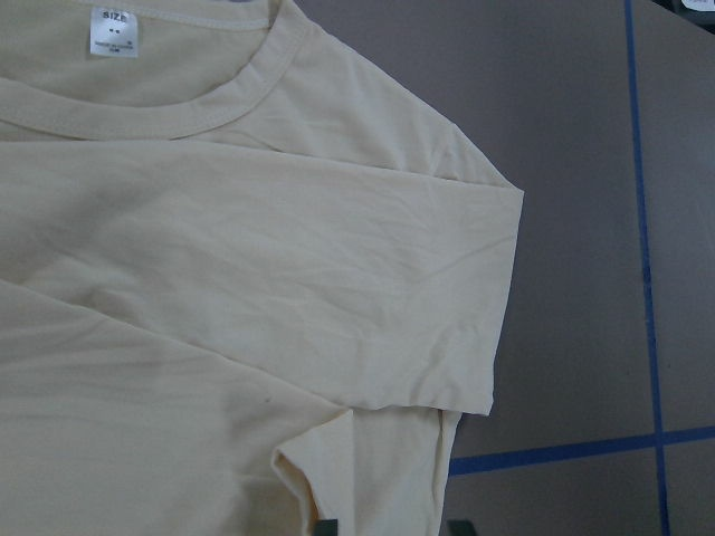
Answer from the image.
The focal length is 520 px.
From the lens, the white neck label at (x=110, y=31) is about 246 mm away.
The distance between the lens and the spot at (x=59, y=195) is 226 mm.
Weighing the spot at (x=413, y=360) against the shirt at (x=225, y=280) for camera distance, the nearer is the shirt at (x=225, y=280).
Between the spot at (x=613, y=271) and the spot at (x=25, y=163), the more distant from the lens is the spot at (x=613, y=271).
